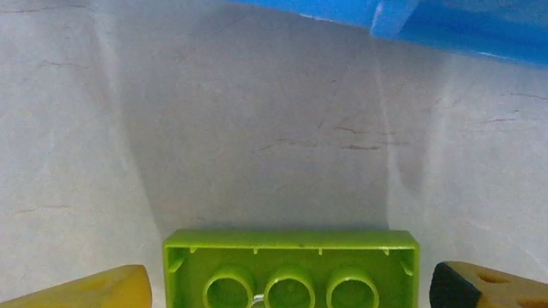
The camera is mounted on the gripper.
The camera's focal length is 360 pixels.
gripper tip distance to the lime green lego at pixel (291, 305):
0.006 meters.
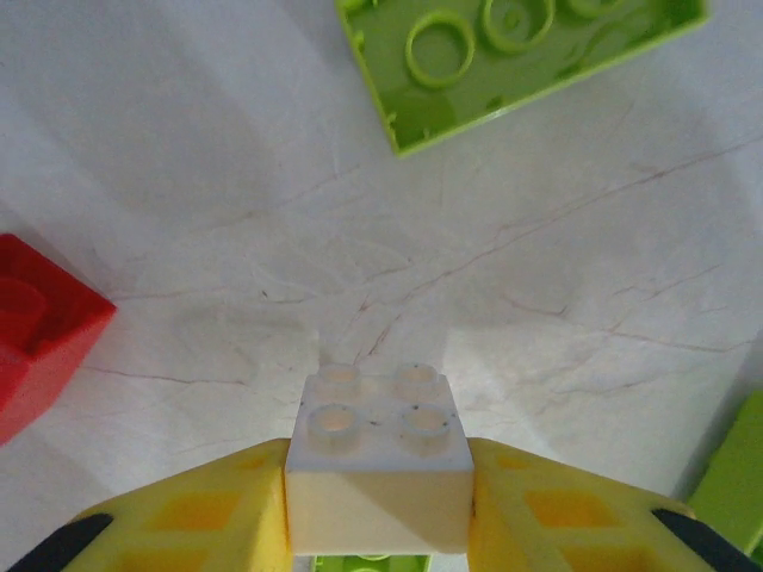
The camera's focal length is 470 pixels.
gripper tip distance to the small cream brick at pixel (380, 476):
0.015 meters.
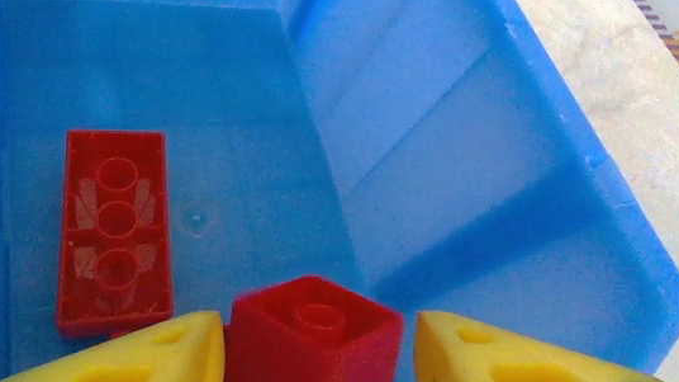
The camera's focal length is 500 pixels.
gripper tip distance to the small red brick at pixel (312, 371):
0.017 meters.
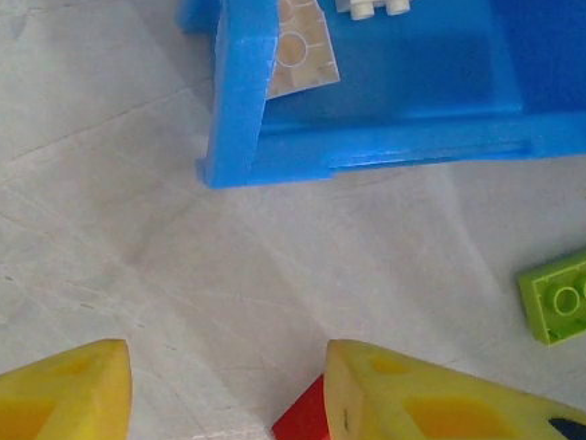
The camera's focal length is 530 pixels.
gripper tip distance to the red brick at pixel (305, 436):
0.138 meters.
